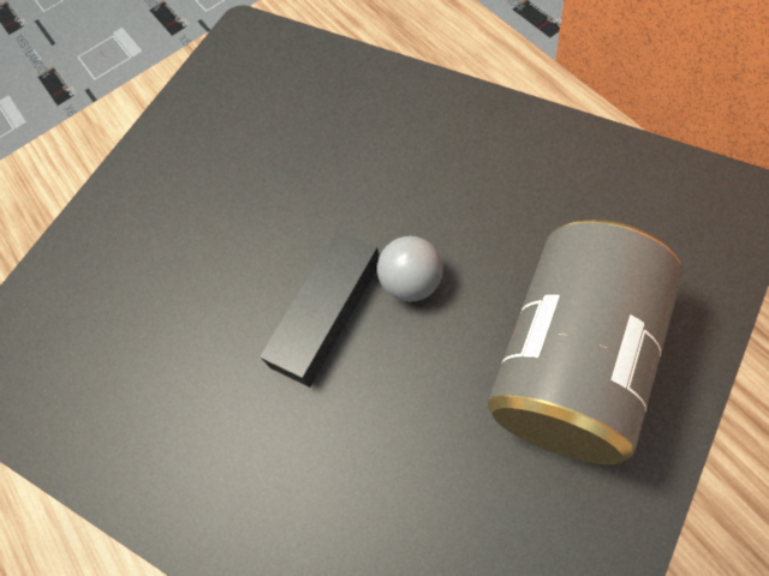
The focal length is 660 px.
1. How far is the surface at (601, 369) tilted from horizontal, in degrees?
15
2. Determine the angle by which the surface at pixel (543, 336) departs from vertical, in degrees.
57
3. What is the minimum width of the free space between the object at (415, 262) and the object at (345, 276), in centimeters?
0.6
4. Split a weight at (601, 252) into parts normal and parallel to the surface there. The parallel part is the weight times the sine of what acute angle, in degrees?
11
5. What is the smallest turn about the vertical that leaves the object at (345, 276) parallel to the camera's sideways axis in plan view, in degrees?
63
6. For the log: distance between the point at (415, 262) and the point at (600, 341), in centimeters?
11.7
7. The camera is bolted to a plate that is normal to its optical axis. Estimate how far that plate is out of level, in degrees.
27
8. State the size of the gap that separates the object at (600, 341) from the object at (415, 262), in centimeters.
5.4
